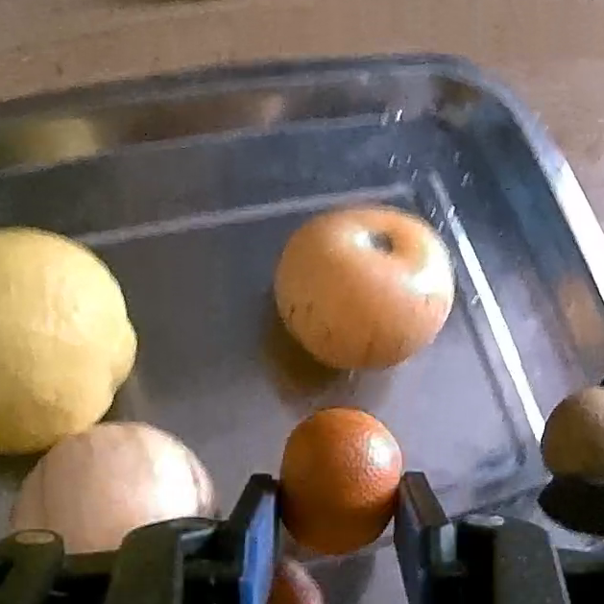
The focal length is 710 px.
If someone viewed this photo upside down, would the orange-yellow apple look higher than the pale fruit at column 113, row 484 to them?
[A] no [B] yes
[A] no
If the image were rotated 90 degrees counterclockwise, would the orange-yellow apple be below or above the pale fruit at column 113, row 484?
[A] below [B] above
[B] above
Looking at this photo directly, which side of the picture is the steel tray at column 157, row 85 on, right or left?
[A] left [B] right
[A] left
In image coordinates where x increases rightward, what sign, positive or negative, does the horizontal displacement from the pale fruit at column 113, row 484 to the orange-yellow apple have?
[A] negative [B] positive
[B] positive
